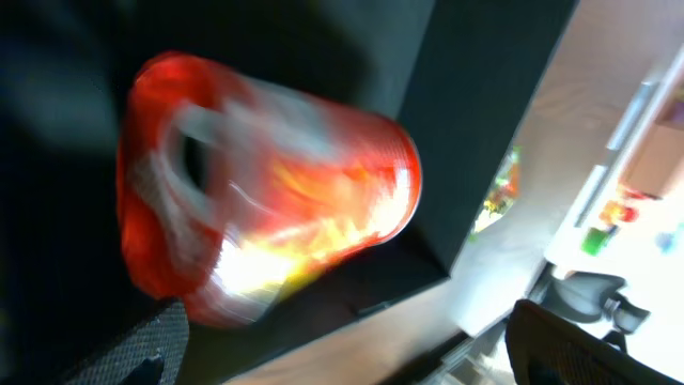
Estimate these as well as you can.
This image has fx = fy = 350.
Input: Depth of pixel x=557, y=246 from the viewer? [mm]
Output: About 969 mm.
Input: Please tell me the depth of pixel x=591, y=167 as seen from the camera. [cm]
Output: About 73.2 cm.
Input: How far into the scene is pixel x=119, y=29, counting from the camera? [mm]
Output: About 114 mm.
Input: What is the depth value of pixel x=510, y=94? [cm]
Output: About 17.4 cm.
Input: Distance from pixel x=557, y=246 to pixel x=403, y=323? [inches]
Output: About 30.1 in.
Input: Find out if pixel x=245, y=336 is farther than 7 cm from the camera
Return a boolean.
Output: True
